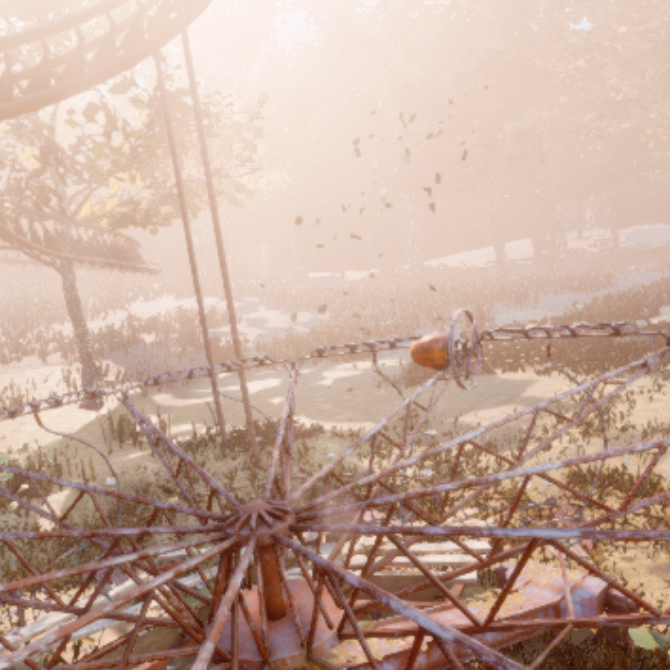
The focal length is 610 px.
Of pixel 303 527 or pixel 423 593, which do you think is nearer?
pixel 303 527

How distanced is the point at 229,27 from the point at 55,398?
51.7 meters

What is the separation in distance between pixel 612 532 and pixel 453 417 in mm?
15864

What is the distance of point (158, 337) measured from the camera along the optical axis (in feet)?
126

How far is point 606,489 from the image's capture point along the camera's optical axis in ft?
42.8

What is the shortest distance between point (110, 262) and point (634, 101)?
5025 centimetres

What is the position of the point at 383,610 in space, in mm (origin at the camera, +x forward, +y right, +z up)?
(7976, 617, -3704)

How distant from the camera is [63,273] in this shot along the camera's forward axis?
81.5 ft

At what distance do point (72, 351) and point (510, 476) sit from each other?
34503 millimetres

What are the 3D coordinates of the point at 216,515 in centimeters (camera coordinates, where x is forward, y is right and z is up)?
(468, -95, -145)

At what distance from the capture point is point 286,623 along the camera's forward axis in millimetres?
4420

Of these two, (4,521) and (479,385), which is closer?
(4,521)

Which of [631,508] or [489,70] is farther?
[489,70]

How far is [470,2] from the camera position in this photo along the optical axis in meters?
63.7

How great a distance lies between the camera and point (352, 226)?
67964mm

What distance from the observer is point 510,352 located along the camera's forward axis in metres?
24.8

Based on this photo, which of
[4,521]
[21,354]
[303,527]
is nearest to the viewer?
[303,527]

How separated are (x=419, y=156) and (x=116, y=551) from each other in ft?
198

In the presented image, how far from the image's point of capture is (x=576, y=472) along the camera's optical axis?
1359 centimetres

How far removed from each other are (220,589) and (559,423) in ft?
45.1

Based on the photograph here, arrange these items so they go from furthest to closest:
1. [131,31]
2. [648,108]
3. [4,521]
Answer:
[648,108]
[131,31]
[4,521]

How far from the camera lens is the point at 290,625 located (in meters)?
4.39

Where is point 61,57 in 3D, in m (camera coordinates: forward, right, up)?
(14.40, -6.59, 6.58)
